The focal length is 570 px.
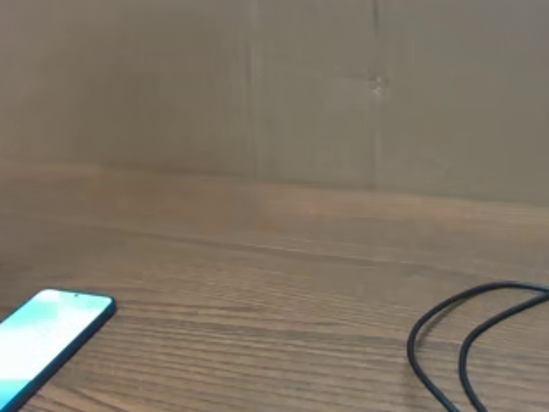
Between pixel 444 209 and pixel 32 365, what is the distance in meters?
0.41

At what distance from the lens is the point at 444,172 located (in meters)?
0.62

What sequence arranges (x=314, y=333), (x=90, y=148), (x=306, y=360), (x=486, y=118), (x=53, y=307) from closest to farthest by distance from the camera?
1. (x=306, y=360)
2. (x=314, y=333)
3. (x=53, y=307)
4. (x=486, y=118)
5. (x=90, y=148)

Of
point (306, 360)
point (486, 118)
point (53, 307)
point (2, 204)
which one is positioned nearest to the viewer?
point (306, 360)

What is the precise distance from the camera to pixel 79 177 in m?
0.76

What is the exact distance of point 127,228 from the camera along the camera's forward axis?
0.61 m

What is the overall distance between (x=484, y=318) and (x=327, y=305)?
0.12 m

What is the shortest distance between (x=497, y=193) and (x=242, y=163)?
302mm

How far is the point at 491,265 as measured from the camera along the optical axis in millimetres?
484

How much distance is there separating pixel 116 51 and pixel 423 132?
388mm

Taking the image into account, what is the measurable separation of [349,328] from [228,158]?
1.156ft

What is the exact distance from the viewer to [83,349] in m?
0.42

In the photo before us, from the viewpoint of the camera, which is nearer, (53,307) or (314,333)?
(314,333)

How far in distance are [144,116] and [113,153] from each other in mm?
80

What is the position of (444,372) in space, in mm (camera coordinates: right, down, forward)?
(113, 111, 366)

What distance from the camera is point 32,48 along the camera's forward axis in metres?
0.77

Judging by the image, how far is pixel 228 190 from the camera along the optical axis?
2.249 ft

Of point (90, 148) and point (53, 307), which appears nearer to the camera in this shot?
point (53, 307)

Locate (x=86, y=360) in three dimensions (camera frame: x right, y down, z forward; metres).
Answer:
(-0.134, 0.111, 0.410)

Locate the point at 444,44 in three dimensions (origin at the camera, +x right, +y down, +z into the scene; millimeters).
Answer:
(171, -161, 570)

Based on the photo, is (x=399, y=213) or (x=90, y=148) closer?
(x=399, y=213)

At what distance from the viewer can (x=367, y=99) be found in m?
0.62

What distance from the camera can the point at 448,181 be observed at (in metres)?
0.62
